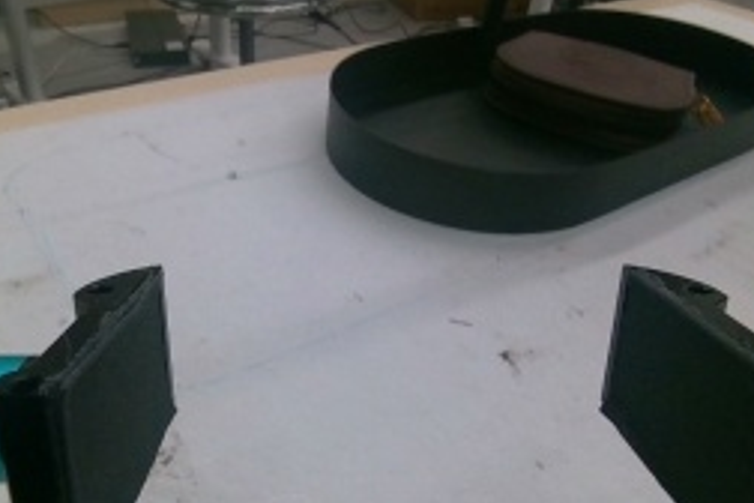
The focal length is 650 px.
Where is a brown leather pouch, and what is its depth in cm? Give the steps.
Location: (590, 91)
Edge pixels: (491, 65), (682, 117)
Size in the image = √((682 − 491)² + (117 − 65)²) = 198 px
Actual size ≈ 10.2 cm
Distance from the camera = focal length × actual size / size in the image = 650 × 10.2 / 198 = 33.5 cm
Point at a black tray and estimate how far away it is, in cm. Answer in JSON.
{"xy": [390, 112], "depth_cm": 36.3}
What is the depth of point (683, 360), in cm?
9.0
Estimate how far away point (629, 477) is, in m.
0.19
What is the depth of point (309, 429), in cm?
19.5
